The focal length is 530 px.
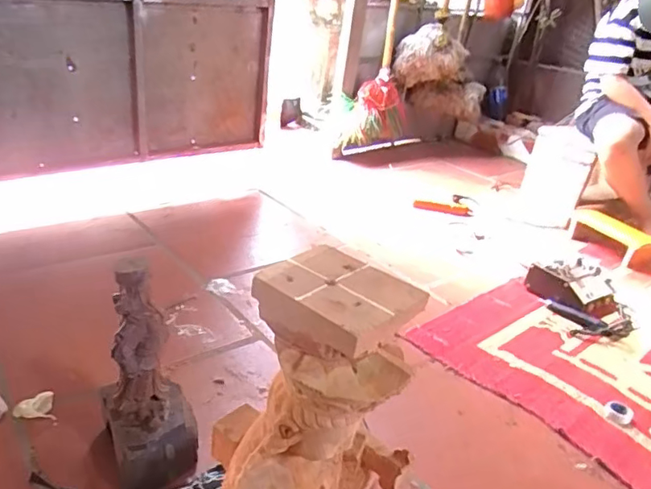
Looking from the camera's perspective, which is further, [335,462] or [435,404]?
[435,404]

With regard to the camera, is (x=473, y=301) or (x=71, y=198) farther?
(x=71, y=198)

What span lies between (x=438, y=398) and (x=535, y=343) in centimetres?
36.3

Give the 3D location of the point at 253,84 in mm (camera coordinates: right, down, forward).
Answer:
(-268, -572, 1958)

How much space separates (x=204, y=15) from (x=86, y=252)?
902mm

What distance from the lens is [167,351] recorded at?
3.549 ft

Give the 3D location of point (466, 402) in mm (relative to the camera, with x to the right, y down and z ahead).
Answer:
(277, 316, 1076)

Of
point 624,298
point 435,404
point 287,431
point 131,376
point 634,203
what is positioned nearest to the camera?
point 287,431

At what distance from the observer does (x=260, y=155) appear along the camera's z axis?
2.213 m

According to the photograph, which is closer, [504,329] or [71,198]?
[504,329]

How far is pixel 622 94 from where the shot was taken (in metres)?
1.989

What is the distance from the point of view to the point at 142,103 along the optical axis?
5.669 feet

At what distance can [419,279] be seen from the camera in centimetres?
152.4

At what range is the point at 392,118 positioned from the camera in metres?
2.562

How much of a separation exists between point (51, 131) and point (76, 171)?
13.8cm

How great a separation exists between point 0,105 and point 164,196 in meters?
0.555

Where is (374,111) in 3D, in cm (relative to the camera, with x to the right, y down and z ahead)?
(19.6, -55.4, 235.0)

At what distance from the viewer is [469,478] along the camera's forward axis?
0.915 m

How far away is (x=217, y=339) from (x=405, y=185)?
1.309 m

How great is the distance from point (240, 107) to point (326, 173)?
527 millimetres

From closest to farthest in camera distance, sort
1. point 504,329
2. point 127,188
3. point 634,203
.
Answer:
point 504,329 < point 127,188 < point 634,203

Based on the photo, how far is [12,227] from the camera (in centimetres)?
154.3

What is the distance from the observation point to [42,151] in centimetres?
159.6
